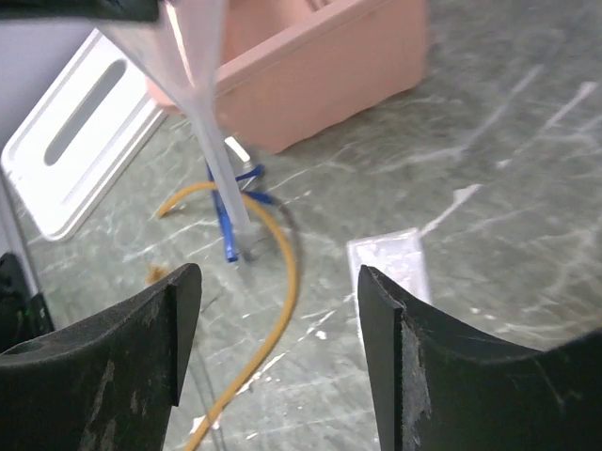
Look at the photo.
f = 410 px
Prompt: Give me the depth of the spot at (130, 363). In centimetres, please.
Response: approximately 8.6 cm

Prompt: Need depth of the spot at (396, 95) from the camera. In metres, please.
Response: approximately 0.373 m

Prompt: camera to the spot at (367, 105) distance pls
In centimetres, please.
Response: approximately 37.0 cm

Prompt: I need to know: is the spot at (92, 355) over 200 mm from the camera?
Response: no

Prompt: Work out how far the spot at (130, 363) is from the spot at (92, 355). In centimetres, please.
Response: approximately 1.6 cm

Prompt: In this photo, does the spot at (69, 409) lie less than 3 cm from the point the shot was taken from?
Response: no

